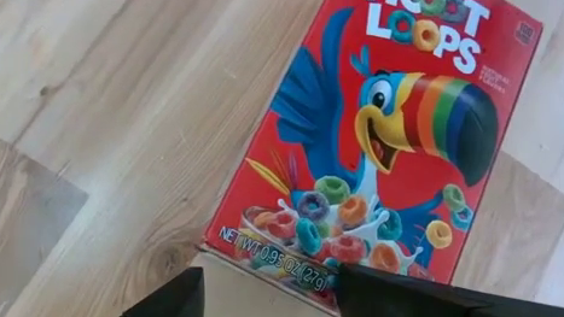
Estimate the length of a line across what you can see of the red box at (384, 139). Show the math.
True size ≈ 7.1 cm
Endpoints: (279, 87), (482, 189)
Size in the image = √((482 − 279)² + (189 − 87)²) = 227 px
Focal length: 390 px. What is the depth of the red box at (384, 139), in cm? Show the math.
Depth = focal length × true size / size in the image = 390 × 7.1 / 227 = 12.2 cm
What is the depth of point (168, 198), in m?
0.133
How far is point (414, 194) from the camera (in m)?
0.118
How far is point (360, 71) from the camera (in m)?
0.120
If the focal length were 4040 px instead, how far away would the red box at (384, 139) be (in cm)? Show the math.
Depth = focal length × true size / size in the image = 4040 × 7.1 / 227 = 126.4 cm
